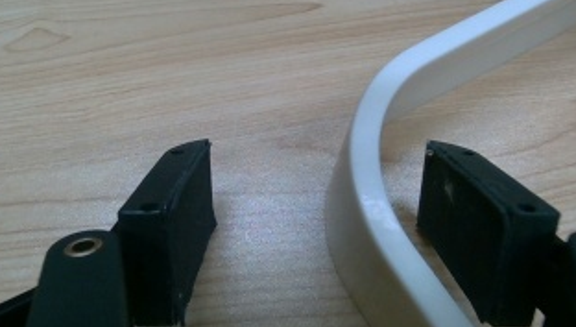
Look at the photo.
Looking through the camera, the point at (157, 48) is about fourteen centimetres away.
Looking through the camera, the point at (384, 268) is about seven centimetres away.
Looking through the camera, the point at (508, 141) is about twelve centimetres away.
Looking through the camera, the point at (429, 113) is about thirteen centimetres away.
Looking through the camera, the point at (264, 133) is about twelve centimetres away.
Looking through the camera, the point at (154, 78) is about thirteen centimetres away.
